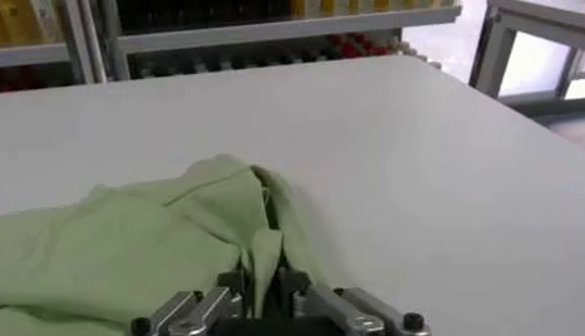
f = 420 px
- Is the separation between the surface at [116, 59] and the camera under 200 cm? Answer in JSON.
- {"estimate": true}
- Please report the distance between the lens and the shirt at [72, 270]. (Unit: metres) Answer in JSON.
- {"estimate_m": 0.214}
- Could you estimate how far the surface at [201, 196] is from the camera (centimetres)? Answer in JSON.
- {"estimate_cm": 24.7}
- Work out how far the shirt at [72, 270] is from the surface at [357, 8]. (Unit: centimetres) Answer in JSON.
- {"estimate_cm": 102.5}
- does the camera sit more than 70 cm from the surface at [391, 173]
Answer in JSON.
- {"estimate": false}
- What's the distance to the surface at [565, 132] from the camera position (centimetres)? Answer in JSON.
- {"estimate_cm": 212.0}
